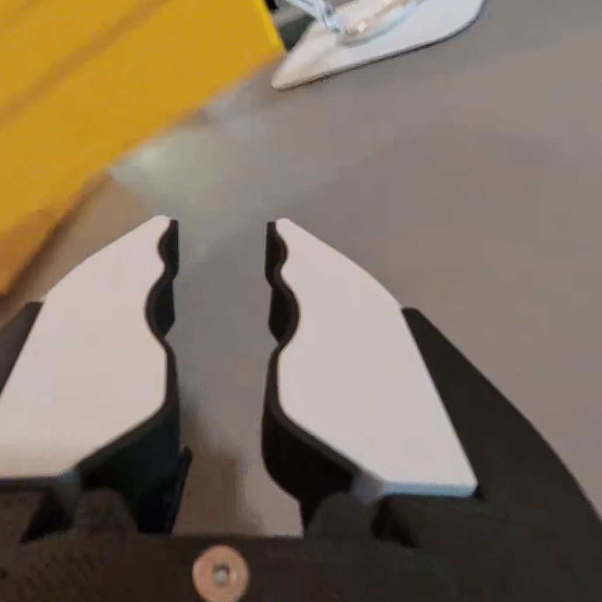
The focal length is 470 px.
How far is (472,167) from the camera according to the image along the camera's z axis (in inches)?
11.69

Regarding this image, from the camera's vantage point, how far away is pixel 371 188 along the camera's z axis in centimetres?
33.0

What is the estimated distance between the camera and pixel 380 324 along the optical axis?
0.10 m

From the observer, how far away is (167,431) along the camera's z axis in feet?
0.24

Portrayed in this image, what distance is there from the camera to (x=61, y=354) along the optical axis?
7.8 centimetres

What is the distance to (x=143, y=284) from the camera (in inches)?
3.78

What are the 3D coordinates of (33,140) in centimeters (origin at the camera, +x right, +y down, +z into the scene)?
(-13.1, -7.9, 20.6)

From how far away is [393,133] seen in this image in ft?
1.18

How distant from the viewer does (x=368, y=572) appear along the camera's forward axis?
5.7cm

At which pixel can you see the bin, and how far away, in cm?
(39, 77), 18.7 cm

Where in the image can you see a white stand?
(393,16)

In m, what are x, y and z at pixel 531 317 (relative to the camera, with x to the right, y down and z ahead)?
(0.095, 0.005, 0.223)
